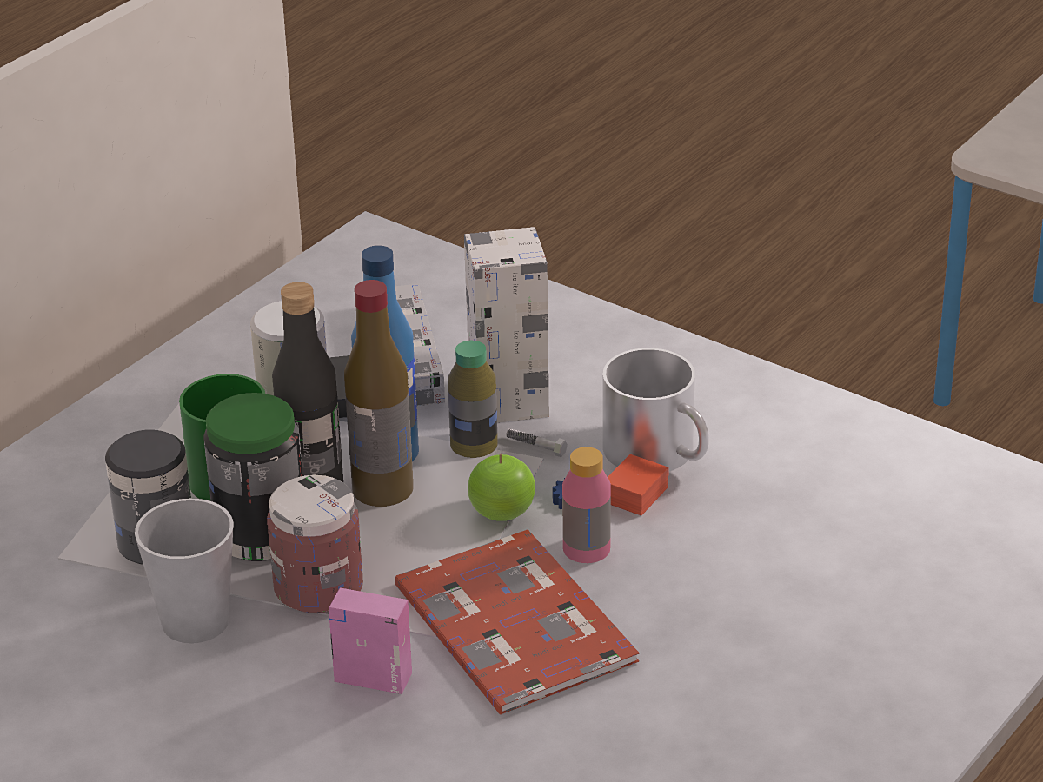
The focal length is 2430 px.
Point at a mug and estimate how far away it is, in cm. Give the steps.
Pixel: (651, 408)
Endpoints: (655, 462), (657, 348)
Size in pixels = √((657 - 655)² + (462 - 348)²) = 114 px
Real size ≈ 11.8 cm
Distance = focal length · real size / size in pixels = 2430 · 11.8 / 114 = 251.5 cm
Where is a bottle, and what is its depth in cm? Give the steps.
Pixel: (308, 384)
Endpoints: (272, 385), (336, 380)
Size in pixels = √((336 - 272)² + (385 - 380)²) = 64 px
Real size ≈ 5.9 cm
Distance = focal length · real size / size in pixels = 2430 · 5.9 / 64 = 224.0 cm
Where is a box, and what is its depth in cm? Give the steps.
Pixel: (370, 640)
Endpoints: (331, 643), (409, 638)
Size in pixels = √((409 - 331)² + (643 - 638)²) = 78 px
Real size ≈ 7.0 cm
Distance = focal length · real size / size in pixels = 2430 · 7.0 / 78 = 218.1 cm
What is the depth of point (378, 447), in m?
2.312
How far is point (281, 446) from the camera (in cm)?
222.5
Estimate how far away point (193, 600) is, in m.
2.157
